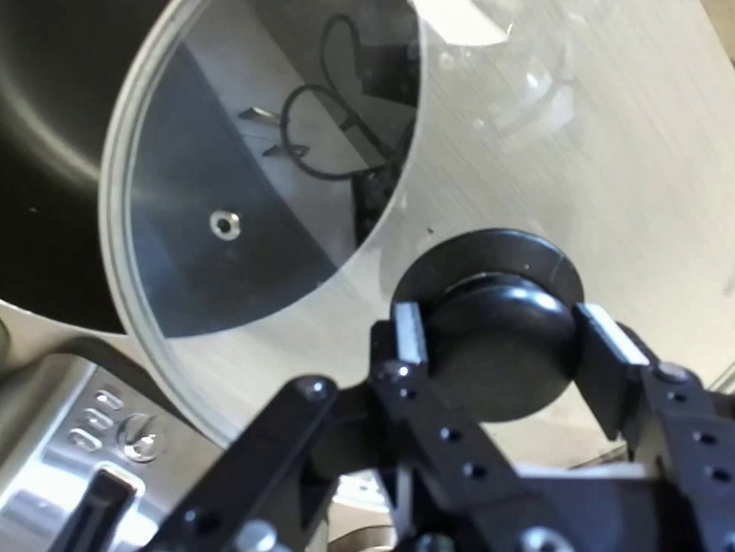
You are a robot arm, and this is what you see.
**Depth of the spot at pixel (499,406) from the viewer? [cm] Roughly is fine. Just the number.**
16

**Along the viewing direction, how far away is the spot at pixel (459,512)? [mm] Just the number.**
81

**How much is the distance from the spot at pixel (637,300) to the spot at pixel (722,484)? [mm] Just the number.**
305

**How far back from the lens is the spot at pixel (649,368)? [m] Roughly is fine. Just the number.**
0.13

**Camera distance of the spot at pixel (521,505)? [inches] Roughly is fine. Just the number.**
3

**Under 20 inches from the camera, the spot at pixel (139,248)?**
Yes

